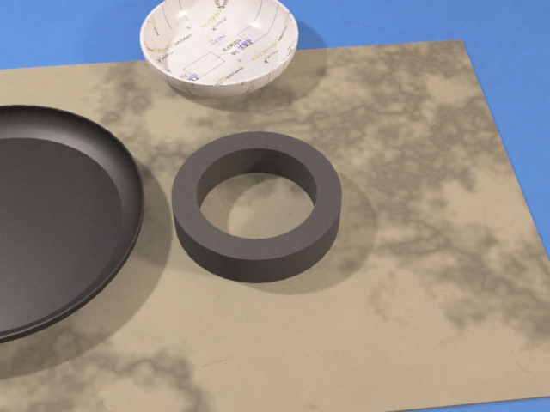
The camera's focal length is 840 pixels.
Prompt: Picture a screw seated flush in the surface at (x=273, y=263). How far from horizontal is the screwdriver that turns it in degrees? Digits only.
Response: 1

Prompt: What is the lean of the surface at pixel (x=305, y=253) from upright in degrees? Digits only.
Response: 1

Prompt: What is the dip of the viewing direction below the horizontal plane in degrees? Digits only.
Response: 50

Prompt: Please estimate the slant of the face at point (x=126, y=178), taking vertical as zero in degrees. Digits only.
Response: 56

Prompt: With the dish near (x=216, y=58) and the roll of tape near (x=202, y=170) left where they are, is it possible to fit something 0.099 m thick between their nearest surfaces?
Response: no

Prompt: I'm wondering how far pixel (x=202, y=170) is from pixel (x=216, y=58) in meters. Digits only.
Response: 0.138

